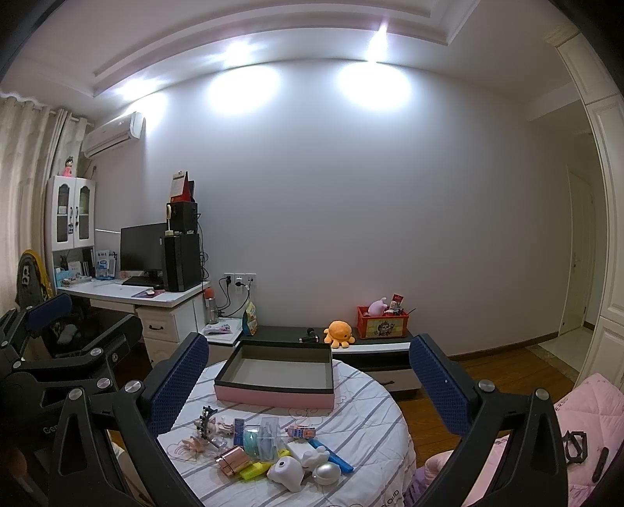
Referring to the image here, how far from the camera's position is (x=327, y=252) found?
1.64 meters

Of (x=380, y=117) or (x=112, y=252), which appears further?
(x=112, y=252)

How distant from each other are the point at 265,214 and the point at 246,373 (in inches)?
47.77

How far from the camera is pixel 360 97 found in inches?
57.33

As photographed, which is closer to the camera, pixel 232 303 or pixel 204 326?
pixel 204 326

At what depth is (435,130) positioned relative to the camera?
4.785 feet

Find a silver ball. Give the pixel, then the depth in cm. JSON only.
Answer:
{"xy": [327, 472], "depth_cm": 27.0}

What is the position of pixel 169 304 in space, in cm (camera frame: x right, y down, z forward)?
(-77.5, 20.9, 119.1)

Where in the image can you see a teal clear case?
(263, 434)

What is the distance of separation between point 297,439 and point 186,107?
2.28 meters

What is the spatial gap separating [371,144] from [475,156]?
93.8 cm

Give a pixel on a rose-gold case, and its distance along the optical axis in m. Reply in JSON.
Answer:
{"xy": [230, 460], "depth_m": 0.280}

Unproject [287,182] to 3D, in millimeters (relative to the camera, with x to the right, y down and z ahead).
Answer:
(-132, -585, 1584)

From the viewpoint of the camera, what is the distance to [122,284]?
1532 mm

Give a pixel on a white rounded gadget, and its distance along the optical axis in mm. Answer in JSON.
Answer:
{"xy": [287, 472], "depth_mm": 262}

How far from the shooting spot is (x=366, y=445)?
352 millimetres

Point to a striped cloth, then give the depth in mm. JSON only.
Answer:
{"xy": [374, 406], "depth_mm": 470}

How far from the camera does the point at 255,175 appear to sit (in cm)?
158.6

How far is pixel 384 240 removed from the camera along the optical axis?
1611 mm

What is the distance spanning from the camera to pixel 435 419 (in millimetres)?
1114

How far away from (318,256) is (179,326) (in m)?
1.01
